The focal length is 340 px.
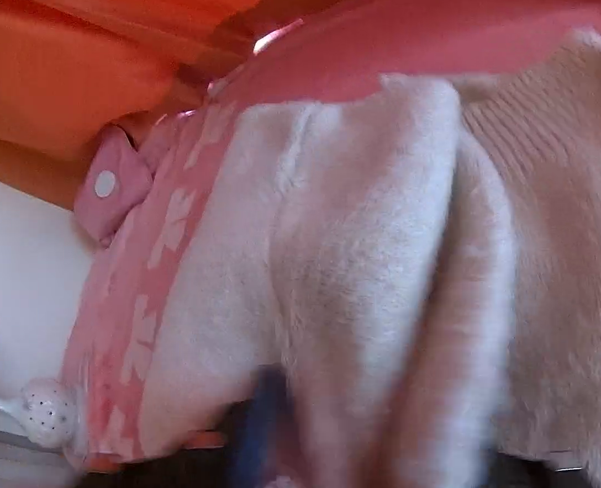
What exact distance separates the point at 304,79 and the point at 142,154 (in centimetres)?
36.0

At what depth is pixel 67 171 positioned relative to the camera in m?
0.613

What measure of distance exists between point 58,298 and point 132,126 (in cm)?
45.7

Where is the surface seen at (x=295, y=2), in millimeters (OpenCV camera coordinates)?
(-16, -341, 388)

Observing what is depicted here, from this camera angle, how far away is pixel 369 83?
28.9cm

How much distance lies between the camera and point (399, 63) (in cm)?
27.5

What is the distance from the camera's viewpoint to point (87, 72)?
400 mm

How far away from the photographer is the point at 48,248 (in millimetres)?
681

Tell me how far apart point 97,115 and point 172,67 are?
151mm

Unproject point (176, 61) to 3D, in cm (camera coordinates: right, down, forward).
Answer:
(-20.2, -30.0, 46.7)

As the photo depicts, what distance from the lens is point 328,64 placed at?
34.5cm

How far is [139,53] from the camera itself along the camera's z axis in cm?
42.8

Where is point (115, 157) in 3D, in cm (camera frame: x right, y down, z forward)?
(-33.8, -16.8, 54.3)

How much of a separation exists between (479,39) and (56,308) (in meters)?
0.925

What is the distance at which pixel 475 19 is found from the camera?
0.237 meters

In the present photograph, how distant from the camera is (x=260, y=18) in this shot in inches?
16.45

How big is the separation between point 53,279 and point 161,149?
44.5cm

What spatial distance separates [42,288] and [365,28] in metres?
0.843
